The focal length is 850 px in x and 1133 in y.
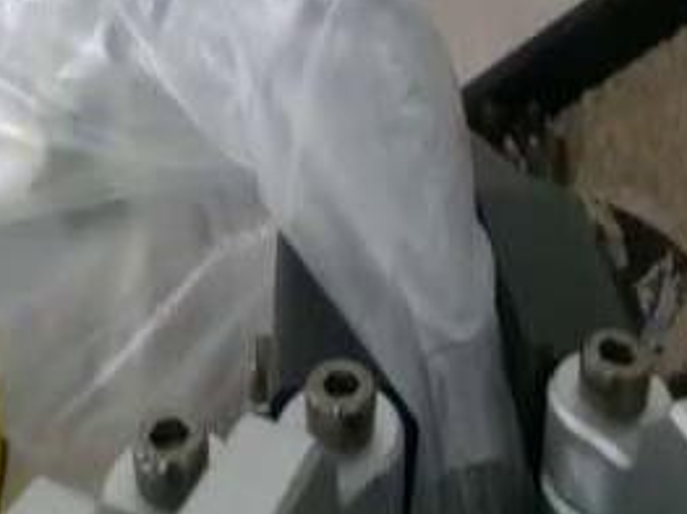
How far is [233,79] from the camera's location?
0.101 meters

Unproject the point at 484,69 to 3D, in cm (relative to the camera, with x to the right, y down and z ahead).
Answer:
(8.9, -9.0, 54.0)

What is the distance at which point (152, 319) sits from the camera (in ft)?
0.480

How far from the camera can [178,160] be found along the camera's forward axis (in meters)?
0.127

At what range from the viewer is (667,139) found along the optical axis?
0.503 metres

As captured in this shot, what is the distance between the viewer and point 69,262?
0.146 metres

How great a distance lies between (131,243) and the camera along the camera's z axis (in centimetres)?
14.1

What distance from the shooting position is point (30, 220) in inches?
5.66

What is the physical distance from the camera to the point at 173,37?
0.351 ft

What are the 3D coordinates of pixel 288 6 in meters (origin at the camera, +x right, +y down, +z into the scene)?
(-0.006, -0.022, 0.097)

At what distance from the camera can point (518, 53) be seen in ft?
1.736
